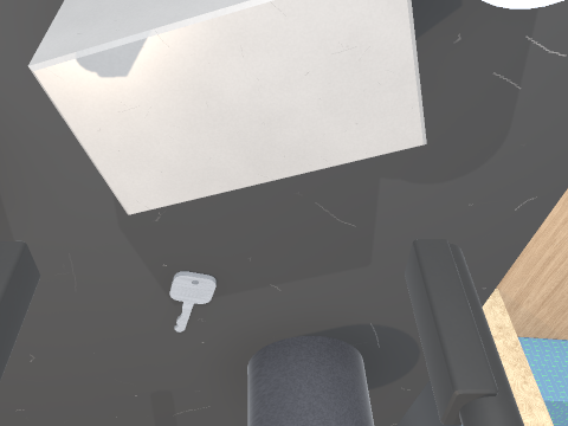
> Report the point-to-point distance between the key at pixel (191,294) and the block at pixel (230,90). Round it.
About 18 centimeters.
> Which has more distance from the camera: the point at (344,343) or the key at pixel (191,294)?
The point at (344,343).
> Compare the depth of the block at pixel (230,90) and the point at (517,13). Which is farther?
The point at (517,13).
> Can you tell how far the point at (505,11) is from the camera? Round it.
About 21 centimeters.
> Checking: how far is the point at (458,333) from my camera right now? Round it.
About 10 centimeters.
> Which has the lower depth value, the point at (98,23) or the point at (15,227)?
The point at (98,23).
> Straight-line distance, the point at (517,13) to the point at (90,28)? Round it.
About 15 centimeters.
